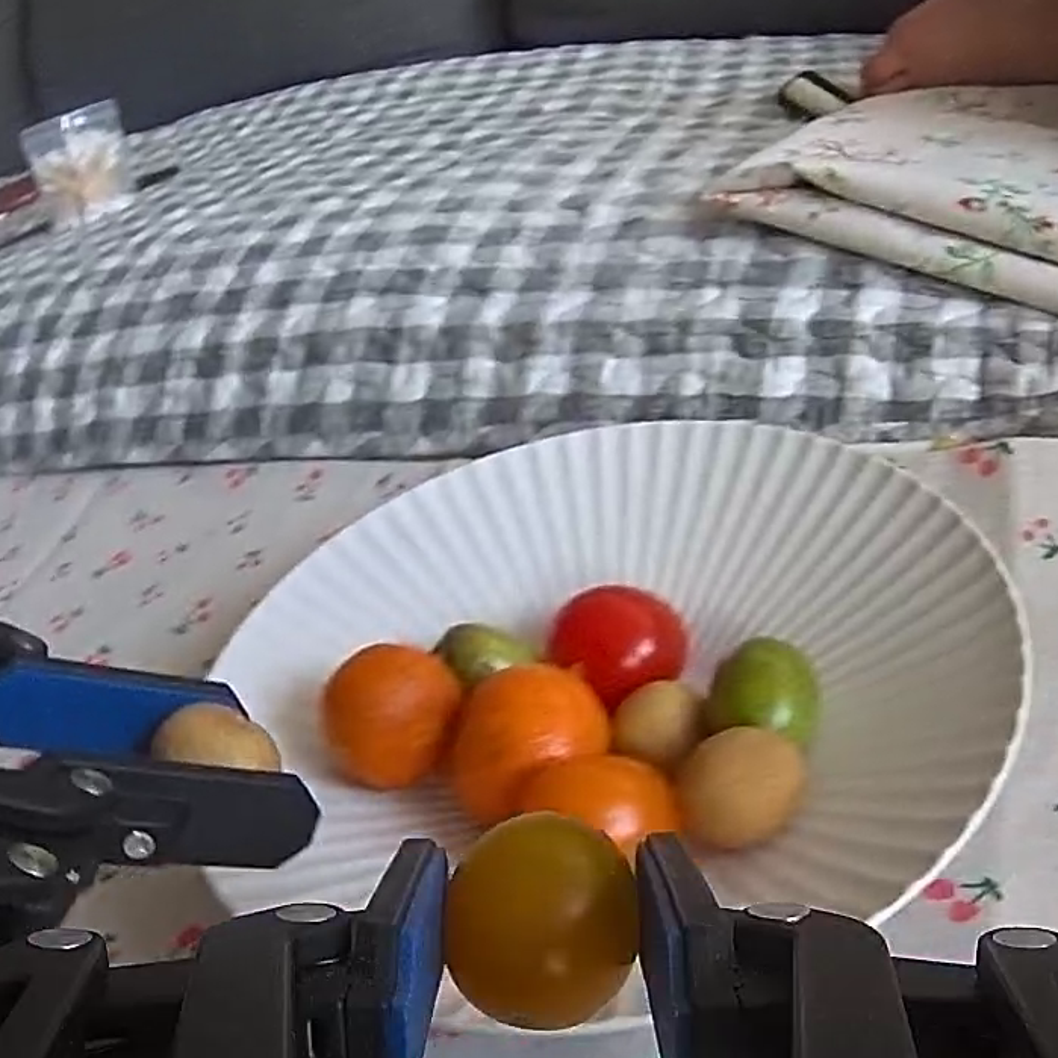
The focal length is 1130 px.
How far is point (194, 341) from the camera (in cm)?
51.2
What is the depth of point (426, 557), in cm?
35.4
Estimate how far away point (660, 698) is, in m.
0.282
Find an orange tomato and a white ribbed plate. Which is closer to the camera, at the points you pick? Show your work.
Orange tomato: at (389, 704), depth ~ 27.9 cm
White ribbed plate: at (784, 533), depth ~ 32.6 cm
Depths: 27.9 < 32.6
Closer to the camera: orange tomato
